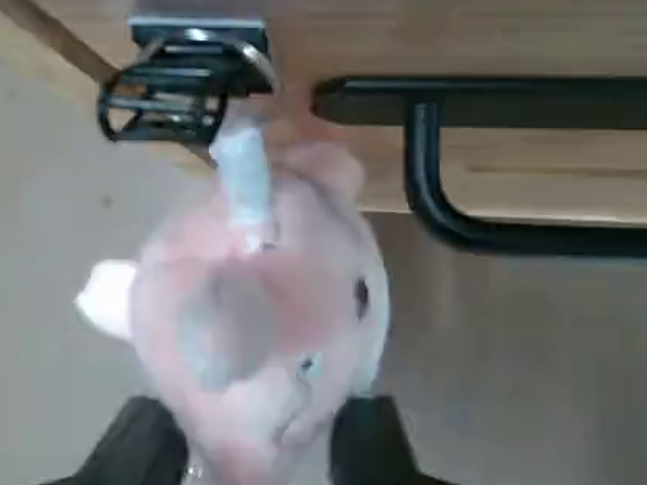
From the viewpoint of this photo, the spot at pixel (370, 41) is 0.099 m away.
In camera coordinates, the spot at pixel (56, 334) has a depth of 0.384 m.
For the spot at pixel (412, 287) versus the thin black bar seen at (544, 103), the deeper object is the spot at pixel (412, 287).
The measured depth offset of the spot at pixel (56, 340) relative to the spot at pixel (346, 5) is 0.299 m.
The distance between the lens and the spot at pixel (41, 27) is 0.094 m.
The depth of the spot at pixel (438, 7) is 0.084 m.
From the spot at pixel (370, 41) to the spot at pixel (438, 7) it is 0.017 m.
